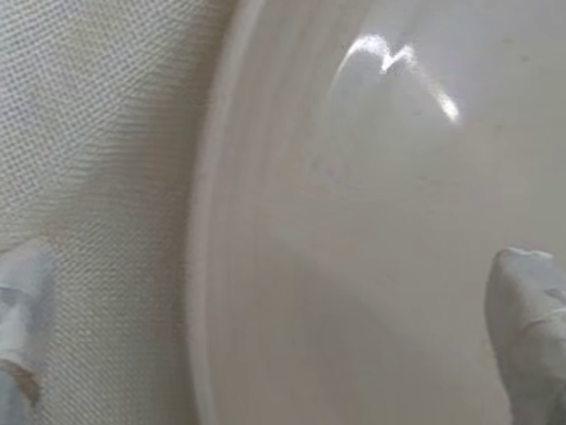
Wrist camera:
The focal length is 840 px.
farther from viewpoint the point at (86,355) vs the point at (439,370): The point at (439,370).
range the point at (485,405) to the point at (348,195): 2.2 inches.
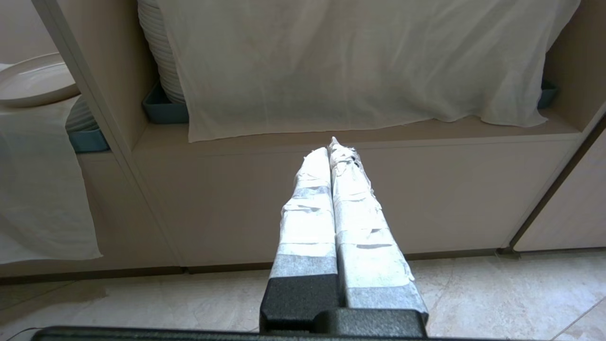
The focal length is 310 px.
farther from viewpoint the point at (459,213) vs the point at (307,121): The point at (459,213).
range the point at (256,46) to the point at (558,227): 31.4 inches.
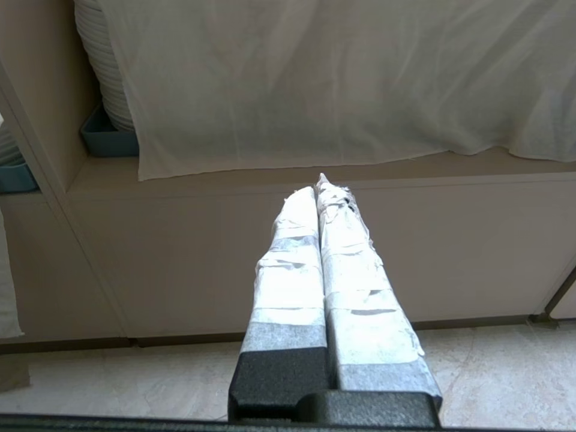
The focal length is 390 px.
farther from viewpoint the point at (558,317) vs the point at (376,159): The point at (558,317).
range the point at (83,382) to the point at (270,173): 22.3 inches.
